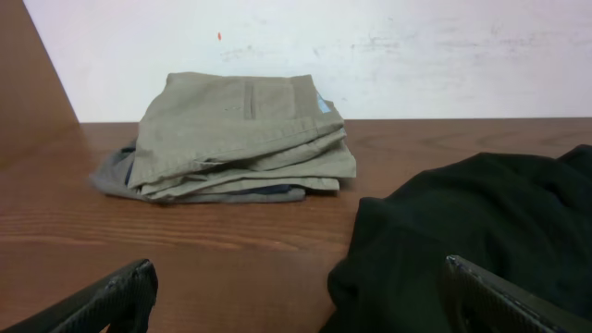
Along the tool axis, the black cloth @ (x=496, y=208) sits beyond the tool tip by 169 millimeters.
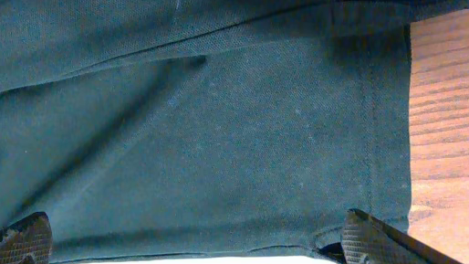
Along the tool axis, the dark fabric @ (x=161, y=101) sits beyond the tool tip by 78 millimeters.
